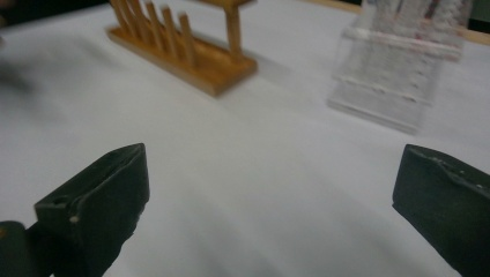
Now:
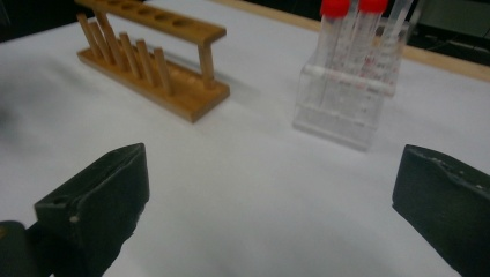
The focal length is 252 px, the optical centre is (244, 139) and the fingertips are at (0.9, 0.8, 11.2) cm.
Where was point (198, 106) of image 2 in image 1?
[222, 79]
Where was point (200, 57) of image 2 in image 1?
[227, 24]
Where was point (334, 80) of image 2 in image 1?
[382, 43]
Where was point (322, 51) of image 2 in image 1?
[367, 15]
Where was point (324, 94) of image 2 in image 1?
[367, 64]
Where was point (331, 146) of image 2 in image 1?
[371, 127]
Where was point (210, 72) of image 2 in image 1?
[238, 42]
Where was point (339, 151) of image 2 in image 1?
[381, 133]
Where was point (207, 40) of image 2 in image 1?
[235, 4]
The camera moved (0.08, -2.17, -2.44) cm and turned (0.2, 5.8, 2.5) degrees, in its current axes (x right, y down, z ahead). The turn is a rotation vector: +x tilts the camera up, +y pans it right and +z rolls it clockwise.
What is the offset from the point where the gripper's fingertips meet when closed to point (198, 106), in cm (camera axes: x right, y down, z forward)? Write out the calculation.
Match in image 1: (222, 79)
Lens distortion: small
Without the rotation = (222, 79) rotated by (-0.2, -5.8, -2.5) degrees = (193, 81)
Shift in y = 81 - 106 = -25 px
Pixels from centre = 81 - 139 = -58 px
Depth = (focal length * move down - pixels from centre * move ahead) / shift = (252 * (-2.17) - (-58) * (-2.44)) / (-25) = (-546.84 - 141.52) / (-25) = -688.36 / (-25) = 27.5 cm
Right of the camera = (x - centre x) * depth / focal length = (198 - 244) * 27.5 / 252 = -5.0 cm
Down from the camera = (y - centre y) * depth / focal length = (106 - 139) * 27.5 / 252 = -3.6 cm
Offset = (right, down, depth) - fingertips = (-5.0, -3.6, 27.5) - (0.9, 0.8, 11.2) = (-5.9, -4.4, 16.3) cm
If I closed now, would that point be between the fingertips? no
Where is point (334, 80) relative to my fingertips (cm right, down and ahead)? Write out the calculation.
Match in image 1: (382, 43)
Lens distortion: small
Without the rotation = (382, 43) rotated by (-0.2, -5.8, -2.5) degrees = (346, 43)
Shift in y = 43 - 80 = -37 px
Pixels from centre = 43 - 139 = -96 px
Depth = (focal length * move down - pixels from centre * move ahead) / shift = (252 * (-2.17) - (-96) * (-2.44)) / (-37) = (-546.84 - 234.24) / (-37) = -781.08 / (-37) = 21.1 cm
Right of the camera = (x - centre x) * depth / focal length = (334 - 244) * 21.1 / 252 = 7.5 cm
Down from the camera = (y - centre y) * depth / focal length = (80 - 139) * 21.1 / 252 = -4.9 cm
Offset = (right, down, depth) - fingertips = (7.5, -4.9, 21.1) - (0.9, 0.8, 11.2) = (6.6, -5.7, 9.9) cm
If I closed now, would that point be between the fingertips? no
